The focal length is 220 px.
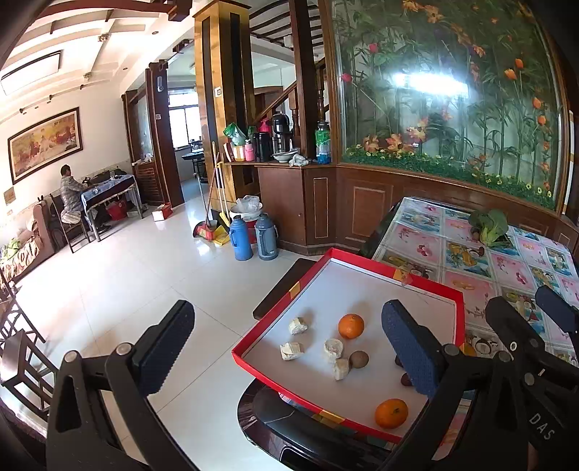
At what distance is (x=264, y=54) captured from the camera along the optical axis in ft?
10.843

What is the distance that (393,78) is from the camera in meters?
1.037

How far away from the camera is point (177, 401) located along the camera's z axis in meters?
0.768

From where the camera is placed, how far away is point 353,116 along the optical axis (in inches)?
52.53

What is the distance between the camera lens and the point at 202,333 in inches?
46.21

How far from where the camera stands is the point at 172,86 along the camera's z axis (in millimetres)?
3677

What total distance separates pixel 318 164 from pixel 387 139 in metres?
0.514

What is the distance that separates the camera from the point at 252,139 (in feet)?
5.211

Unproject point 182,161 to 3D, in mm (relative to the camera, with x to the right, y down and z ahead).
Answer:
(-2168, -1602, 4077)

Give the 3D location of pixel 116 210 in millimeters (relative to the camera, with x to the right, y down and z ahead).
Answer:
(-2876, -476, 2930)

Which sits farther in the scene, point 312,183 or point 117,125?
point 117,125

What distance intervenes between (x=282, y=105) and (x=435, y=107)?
1.361m

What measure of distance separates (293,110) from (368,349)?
1.778 metres

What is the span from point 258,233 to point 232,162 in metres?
0.680

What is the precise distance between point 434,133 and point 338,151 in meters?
0.696

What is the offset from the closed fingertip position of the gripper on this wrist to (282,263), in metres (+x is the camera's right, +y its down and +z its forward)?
(-0.038, 0.158, 1.639)

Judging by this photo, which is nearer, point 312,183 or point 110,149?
point 312,183

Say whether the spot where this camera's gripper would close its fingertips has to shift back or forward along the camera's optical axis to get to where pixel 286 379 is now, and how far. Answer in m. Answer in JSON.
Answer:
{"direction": "forward", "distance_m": 0.090}

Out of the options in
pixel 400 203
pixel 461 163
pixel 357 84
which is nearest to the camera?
pixel 400 203

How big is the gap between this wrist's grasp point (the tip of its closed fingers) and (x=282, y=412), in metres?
0.162

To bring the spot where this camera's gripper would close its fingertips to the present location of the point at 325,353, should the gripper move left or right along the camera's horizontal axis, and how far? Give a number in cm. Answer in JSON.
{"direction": "right", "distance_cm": 4.3}

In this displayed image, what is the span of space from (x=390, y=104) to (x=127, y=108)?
15.281ft

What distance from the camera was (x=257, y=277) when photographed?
5.329 feet

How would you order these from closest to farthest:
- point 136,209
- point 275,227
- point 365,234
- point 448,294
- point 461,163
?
1. point 448,294
2. point 461,163
3. point 365,234
4. point 275,227
5. point 136,209

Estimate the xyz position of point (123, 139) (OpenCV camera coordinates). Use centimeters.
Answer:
(-337.3, -203.9, 331.8)

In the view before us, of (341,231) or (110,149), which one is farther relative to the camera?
(110,149)

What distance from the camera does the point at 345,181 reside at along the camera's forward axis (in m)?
1.509
